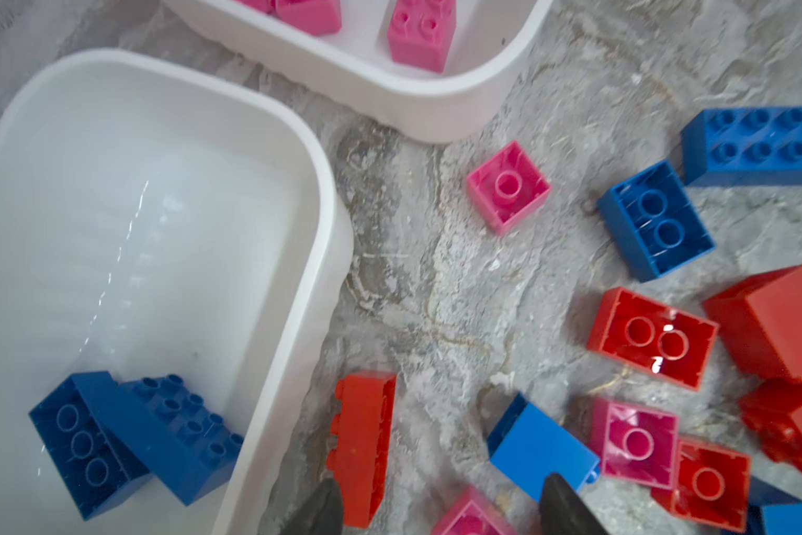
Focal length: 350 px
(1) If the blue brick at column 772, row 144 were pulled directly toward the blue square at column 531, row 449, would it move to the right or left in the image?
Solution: Left
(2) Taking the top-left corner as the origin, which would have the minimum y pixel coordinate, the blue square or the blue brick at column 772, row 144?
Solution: The blue brick
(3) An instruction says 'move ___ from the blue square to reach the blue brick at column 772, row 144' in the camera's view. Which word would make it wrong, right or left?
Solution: Left
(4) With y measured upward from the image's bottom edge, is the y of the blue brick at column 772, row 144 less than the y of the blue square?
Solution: No
